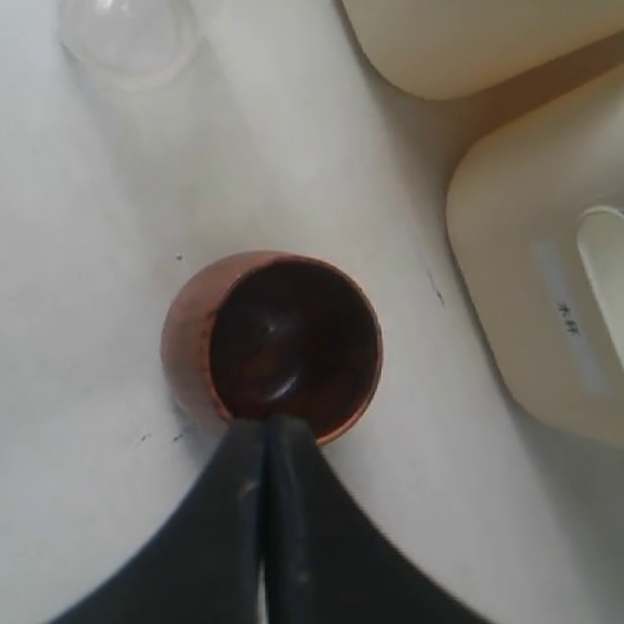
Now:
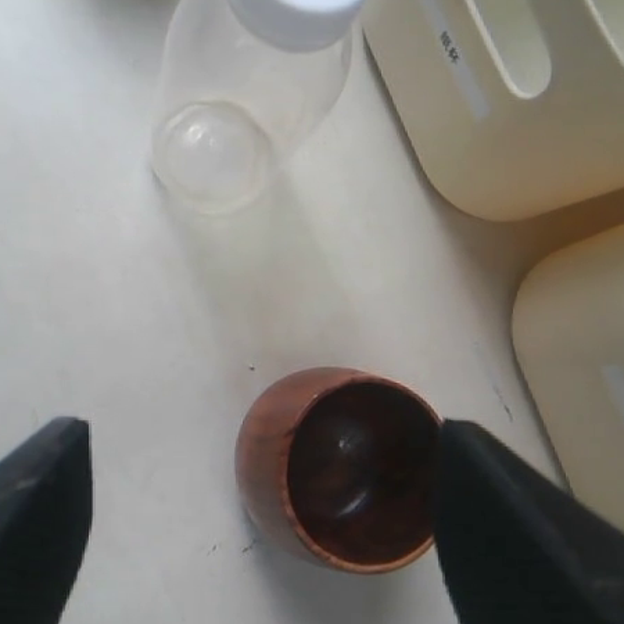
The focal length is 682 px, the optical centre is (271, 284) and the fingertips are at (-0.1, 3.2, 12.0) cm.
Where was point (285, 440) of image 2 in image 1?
[207, 321]
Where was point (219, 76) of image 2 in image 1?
out of view
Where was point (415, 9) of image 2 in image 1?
out of view
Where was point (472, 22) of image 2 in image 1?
out of view
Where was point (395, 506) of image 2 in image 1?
[325, 387]
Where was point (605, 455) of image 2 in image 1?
[532, 333]
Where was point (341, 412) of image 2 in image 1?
[269, 295]
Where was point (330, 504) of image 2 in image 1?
[260, 389]
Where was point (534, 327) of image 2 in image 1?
[467, 208]
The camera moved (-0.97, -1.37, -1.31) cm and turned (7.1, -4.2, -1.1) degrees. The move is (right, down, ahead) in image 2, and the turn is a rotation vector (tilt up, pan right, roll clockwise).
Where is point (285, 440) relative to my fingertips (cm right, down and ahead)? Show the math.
In image 1: (207, 321)
Lens distortion: small
Corrected for the turn = (207, 321) rotated by (-7.1, 4.2, 1.1) degrees = (255, 406)
Disparity in y = 406 - 440 = -34 px
Pixels from centre = 406 - 284 = 122 px
Depth = (focal length * move down - pixels from centre * move ahead) / disparity = (682 * (-1.37) - 122 * (-1.31)) / (-34) = (-934.34 - (-159.82)) / (-34) = -774.52 / (-34) = 22.8 cm
Right of the camera = (x - centre x) * depth / focal length = (285 - 271) * 22.8 / 682 = 0.5 cm
Down from the camera = (y - centre y) * depth / focal length = (440 - 284) * 22.8 / 682 = 5.2 cm
Offset = (right, down, depth) - fingertips = (0.5, 5.2, 22.8) - (-0.1, 3.2, 12.0) = (0.6, 2.0, 10.8) cm
Would closing now pinch that exact spot? no
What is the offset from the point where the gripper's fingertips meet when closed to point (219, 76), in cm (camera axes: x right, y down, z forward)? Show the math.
In image 1: out of view, so can't triangulate
Depth by eye ≈ 21.1 cm
Right of the camera = (x - centre x) * depth / focal length = (219 - 271) * 21.1 / 682 = -1.6 cm
Down from the camera = (y - centre y) * depth / focal length = (76 - 284) * 21.1 / 682 = -6.4 cm
Offset = (right, down, depth) - fingertips = (-1.6, -6.4, 21.1) - (-0.1, 3.2, 12.0) = (-1.5, -9.6, 9.1) cm
Would closing now pinch that exact spot? no
